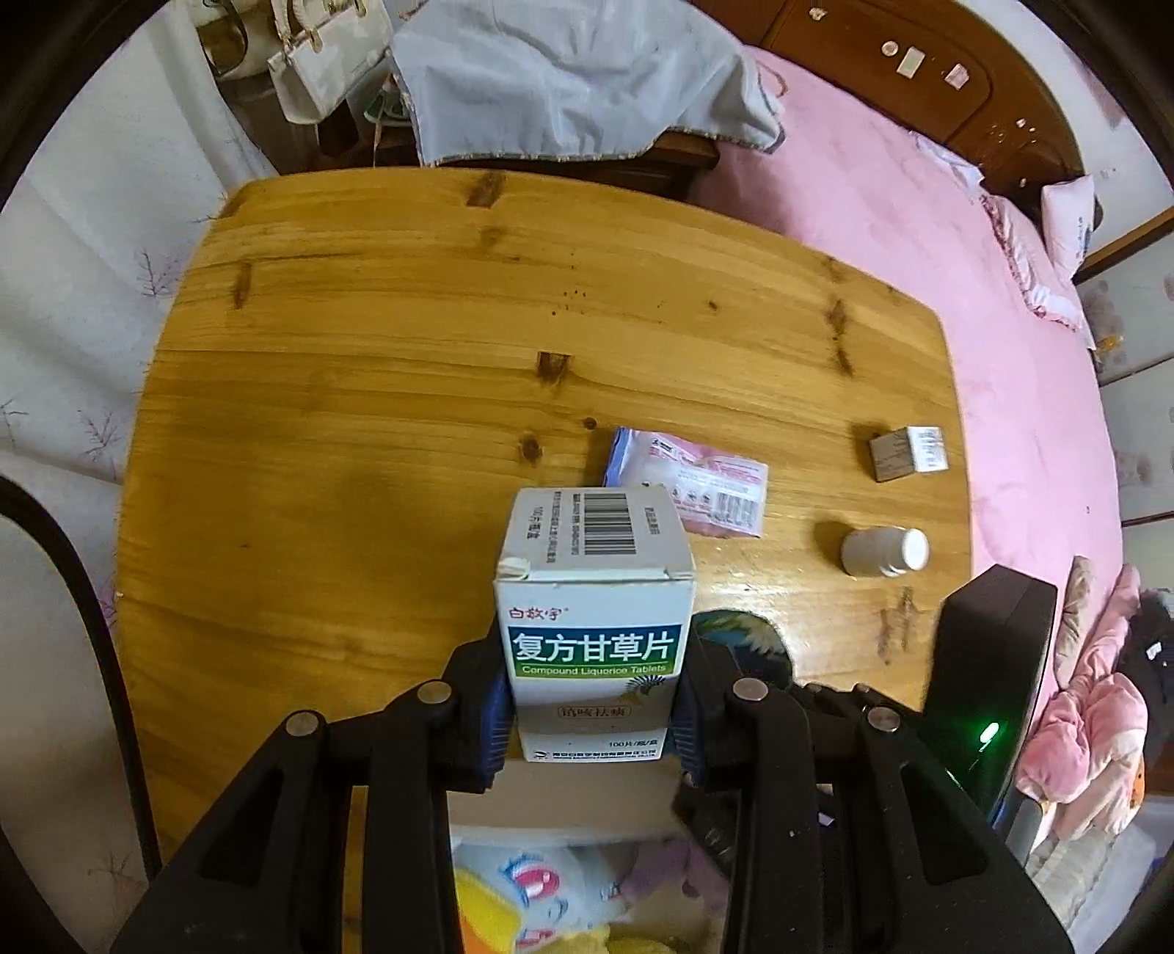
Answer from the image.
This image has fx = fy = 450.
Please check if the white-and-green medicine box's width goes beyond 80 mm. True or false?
false
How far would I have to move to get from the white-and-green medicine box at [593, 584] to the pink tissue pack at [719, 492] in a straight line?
163 mm
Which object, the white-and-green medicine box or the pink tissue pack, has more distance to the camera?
the pink tissue pack
